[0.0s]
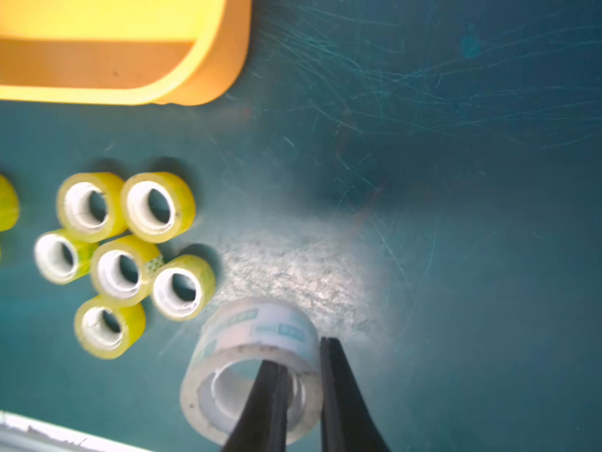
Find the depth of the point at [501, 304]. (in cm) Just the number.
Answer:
18.0
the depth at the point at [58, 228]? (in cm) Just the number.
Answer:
20.2
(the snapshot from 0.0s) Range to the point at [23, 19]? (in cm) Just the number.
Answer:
17.1
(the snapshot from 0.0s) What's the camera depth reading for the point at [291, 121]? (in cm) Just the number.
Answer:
16.9
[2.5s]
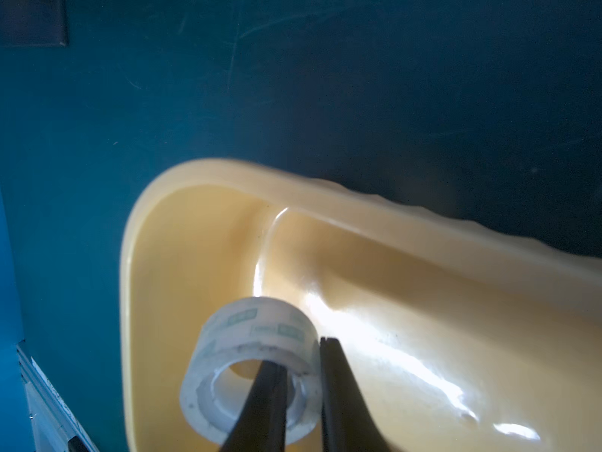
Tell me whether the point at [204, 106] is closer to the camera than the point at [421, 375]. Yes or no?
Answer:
no
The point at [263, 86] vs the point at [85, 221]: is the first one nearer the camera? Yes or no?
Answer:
yes
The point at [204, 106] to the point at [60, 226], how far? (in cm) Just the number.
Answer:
24.5
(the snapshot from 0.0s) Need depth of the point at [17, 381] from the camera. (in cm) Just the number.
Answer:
23.3
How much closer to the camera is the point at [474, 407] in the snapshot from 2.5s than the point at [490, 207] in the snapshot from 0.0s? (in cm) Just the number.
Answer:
6.5
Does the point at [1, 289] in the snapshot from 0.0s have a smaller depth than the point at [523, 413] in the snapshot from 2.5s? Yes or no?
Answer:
no
